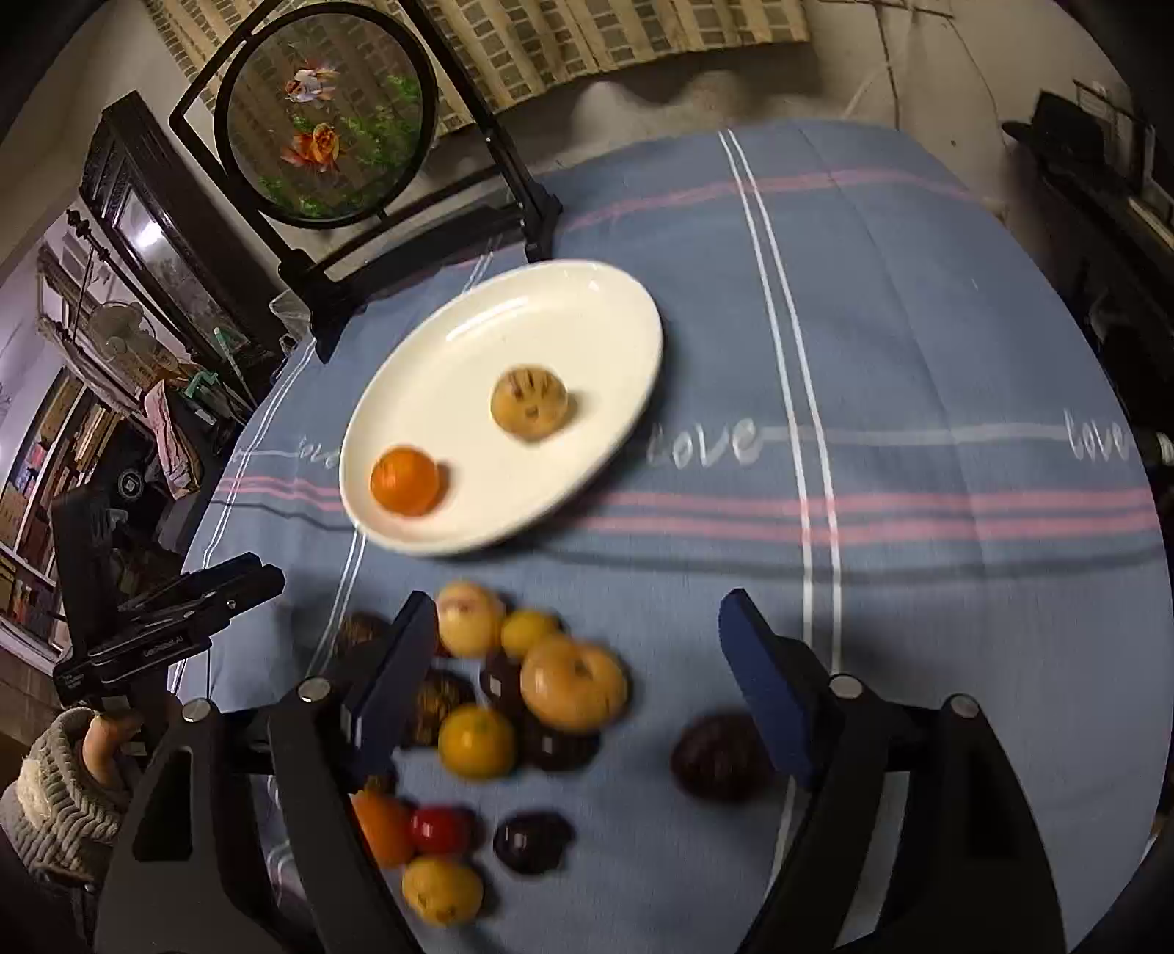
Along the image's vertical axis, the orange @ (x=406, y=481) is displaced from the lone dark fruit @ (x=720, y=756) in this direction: up.
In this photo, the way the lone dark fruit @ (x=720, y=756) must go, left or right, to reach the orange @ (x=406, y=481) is left.
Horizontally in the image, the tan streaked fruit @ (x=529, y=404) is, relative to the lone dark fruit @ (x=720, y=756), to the left.
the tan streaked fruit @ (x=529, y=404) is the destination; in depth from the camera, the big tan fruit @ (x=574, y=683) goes farther
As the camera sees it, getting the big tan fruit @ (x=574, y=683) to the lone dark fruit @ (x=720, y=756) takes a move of 5.5 cm right, 2.2 cm down and 2.8 cm back.
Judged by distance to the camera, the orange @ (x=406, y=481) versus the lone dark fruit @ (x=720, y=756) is farther.
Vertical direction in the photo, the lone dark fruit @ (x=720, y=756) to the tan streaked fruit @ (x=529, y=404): up.
